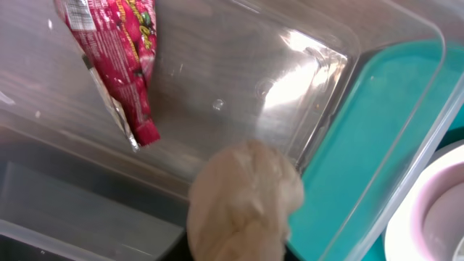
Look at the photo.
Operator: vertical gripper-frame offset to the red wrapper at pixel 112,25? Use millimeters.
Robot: 67 up
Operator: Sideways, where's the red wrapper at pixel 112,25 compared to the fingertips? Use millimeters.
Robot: 86 left
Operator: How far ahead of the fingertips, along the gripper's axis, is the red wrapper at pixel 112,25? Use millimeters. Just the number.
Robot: 114
